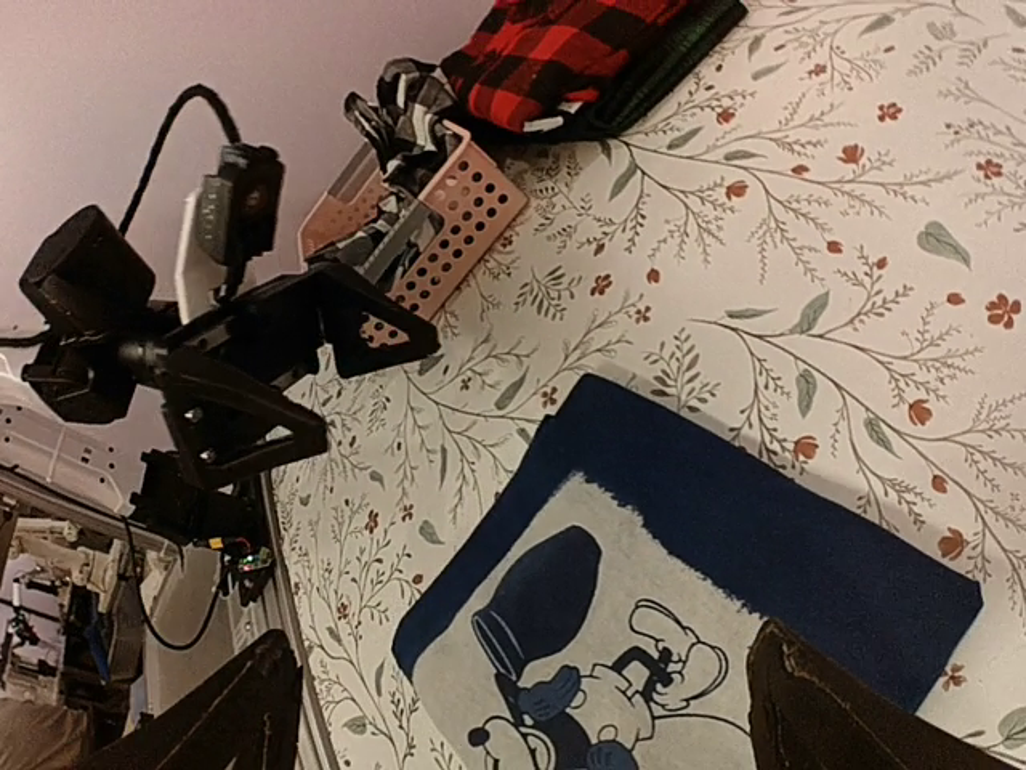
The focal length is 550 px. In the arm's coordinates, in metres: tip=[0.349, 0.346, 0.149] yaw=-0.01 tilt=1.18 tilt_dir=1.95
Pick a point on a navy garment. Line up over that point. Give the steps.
Navy garment: pixel (885, 610)
Spot straight below the gripper: (769, 659)
Error right in the picture ≈ 0.051 m
Error up in the picture ≈ 0.008 m
Picture right, in the arm's axes = (cos(yaw), sin(yaw)) = (cos(-0.01), sin(-0.01)) = (1.000, -0.010)
Picture up, in the arm's axes = (-sin(yaw), cos(yaw)) = (0.010, 1.000)
Move = error right × picture right + error up × picture up = 0.051 × (1.000, -0.010) + 0.008 × (0.010, 1.000) = (0.051, 0.007) m
New position = tip + move = (0.349, 0.346) + (0.051, 0.007) = (0.400, 0.353) m
Length of the move = √(0.051² + 0.007²) = 0.051 m
Lined up already (within 0.02 m)? 0.051 ≥ 0.02, so no
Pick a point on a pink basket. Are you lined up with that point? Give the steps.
Pink basket: pixel (475, 199)
Spot straight below the gripper: (769, 659)
Error right in the picture ≈ -0.132 m
Error up in the picture ≈ 0.348 m
Picture right, in the arm's axes = (cos(yaw), sin(yaw)) = (cos(-0.01), sin(-0.01)) = (1.000, -0.010)
Picture up, in the arm's axes = (-sin(yaw), cos(yaw)) = (0.010, 1.000)
Move = error right × picture right + error up × picture up = -0.132 × (1.000, -0.010) + 0.348 × (0.010, 1.000) = (-0.129, 0.349) m
New position = tip + move = (0.349, 0.346) + (-0.129, 0.349) = (0.220, 0.695) m
Length of the move = √((-0.129)² + 0.349²) = 0.372 m
Lined up (within 0.02 m)? 0.372 ≥ 0.02, so no
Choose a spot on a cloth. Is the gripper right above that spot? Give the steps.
Cloth: pixel (536, 55)
Spot straight below the gripper: (769, 659)
Error right in the picture ≈ -0.031 m
Error up in the picture ≈ 0.422 m
Picture right, in the arm's axes = (cos(yaw), sin(yaw)) = (cos(-0.01), sin(-0.01)) = (1.000, -0.010)
Picture up, in the arm's axes = (-sin(yaw), cos(yaw)) = (0.010, 1.000)
Move = error right × picture right + error up × picture up = -0.031 × (1.000, -0.010) + 0.422 × (0.010, 1.000) = (-0.027, 0.422) m
New position = tip + move = (0.349, 0.346) + (-0.027, 0.422) = (0.322, 0.768) m
Length of the move = √((-0.027)² + 0.422²) = 0.423 m
Lined up (within 0.02 m)? 0.423 ≥ 0.02, so no
